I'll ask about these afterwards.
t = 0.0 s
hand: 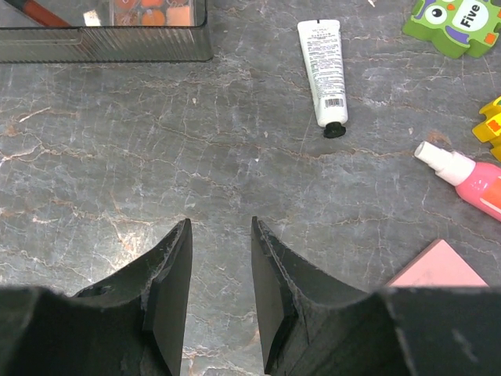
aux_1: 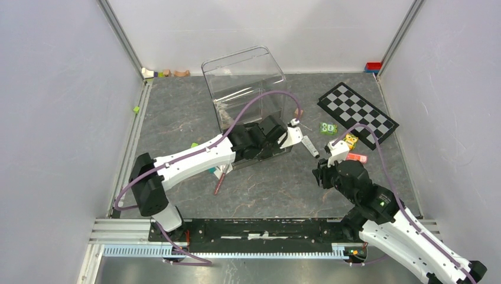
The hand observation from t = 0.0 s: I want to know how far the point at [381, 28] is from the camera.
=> Roughly 31.5 cm.
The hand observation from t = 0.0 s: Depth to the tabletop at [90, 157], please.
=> Roughly 30.0 cm.
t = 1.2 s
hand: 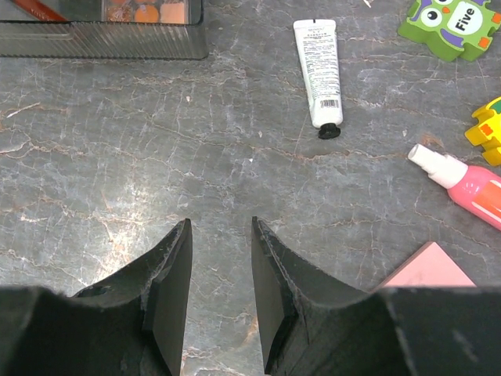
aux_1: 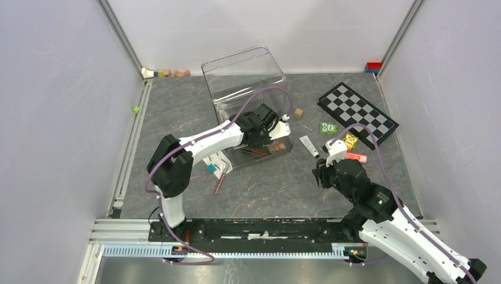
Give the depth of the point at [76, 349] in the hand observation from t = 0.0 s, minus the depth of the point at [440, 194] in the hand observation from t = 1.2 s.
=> -25.1 cm.
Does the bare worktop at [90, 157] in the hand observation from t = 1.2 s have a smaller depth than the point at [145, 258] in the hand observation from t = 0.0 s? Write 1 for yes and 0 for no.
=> 0
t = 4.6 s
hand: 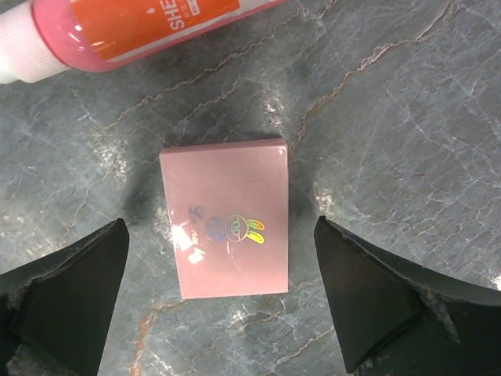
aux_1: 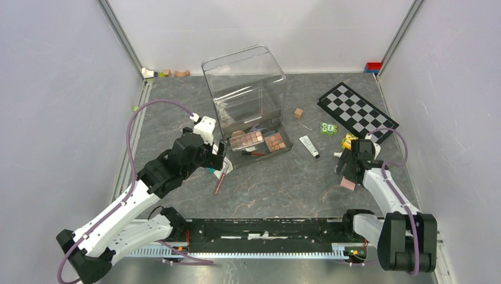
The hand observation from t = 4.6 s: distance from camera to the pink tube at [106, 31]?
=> Roughly 9.6 cm.
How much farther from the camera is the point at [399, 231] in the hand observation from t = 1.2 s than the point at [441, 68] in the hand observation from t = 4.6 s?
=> 14.6 cm.
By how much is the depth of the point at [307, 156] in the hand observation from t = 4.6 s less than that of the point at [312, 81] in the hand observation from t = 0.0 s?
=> 14.6 cm.
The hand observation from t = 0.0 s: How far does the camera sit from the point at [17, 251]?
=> Roughly 28.7 cm.
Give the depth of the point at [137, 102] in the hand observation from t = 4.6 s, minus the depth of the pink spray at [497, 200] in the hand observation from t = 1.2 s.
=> -12.5 cm.
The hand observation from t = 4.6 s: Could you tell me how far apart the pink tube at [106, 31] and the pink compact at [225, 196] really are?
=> Roughly 7.4 cm.
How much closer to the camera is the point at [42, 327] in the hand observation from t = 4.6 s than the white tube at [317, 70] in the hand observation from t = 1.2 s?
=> 21.4 cm.
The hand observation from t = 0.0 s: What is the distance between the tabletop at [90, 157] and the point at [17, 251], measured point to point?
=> Roughly 10.7 cm.
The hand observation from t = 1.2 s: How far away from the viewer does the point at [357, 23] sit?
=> Roughly 31.4 cm.
